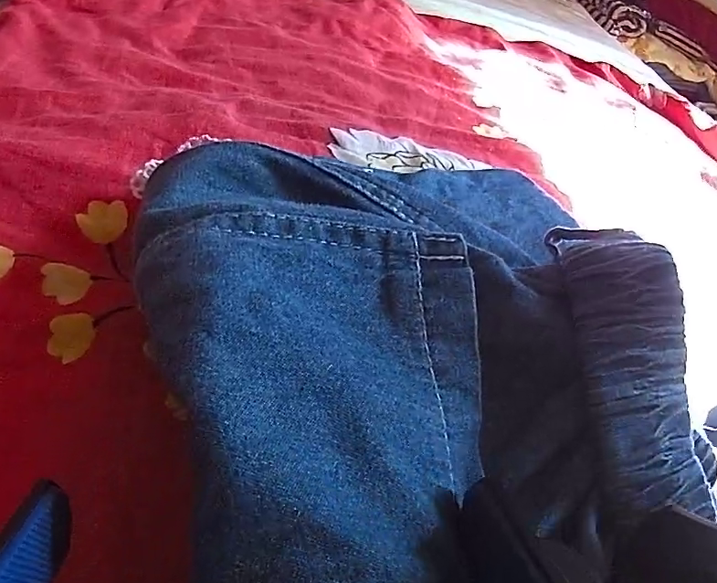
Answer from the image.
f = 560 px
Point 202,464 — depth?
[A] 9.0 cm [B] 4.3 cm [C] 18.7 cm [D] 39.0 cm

[A]

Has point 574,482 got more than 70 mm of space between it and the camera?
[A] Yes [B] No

[A]

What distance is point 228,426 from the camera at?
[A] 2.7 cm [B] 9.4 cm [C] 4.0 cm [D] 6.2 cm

[B]

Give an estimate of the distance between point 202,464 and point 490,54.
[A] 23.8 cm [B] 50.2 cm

[B]

